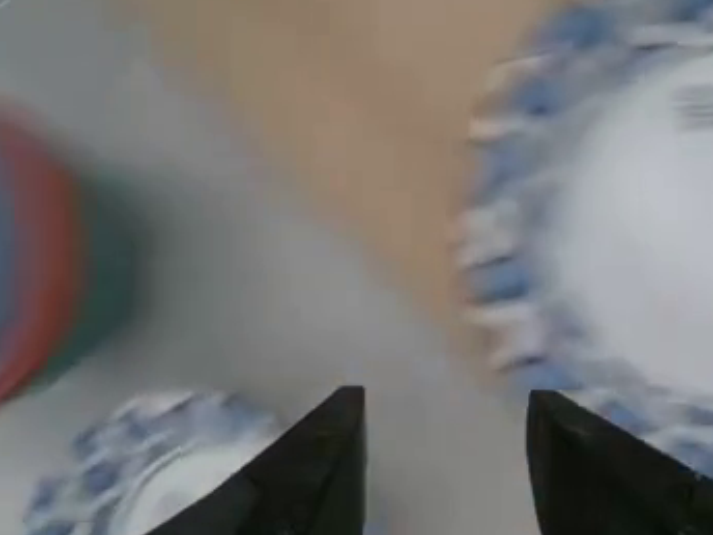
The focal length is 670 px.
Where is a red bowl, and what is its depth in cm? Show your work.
Position in the image: (40, 183)
Endpoints: (16, 393), (29, 134)
Span in pixels = sqrt((29 - 16)^2 + (393 - 134)^2) = 259 px
Physical span ≈ 11.5 cm
Distance = focal length * physical span / span in pixels = 670 * 11.5 / 259 = 29.7 cm
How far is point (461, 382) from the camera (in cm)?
30.6
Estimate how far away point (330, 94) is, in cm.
29.8
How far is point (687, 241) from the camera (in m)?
0.236
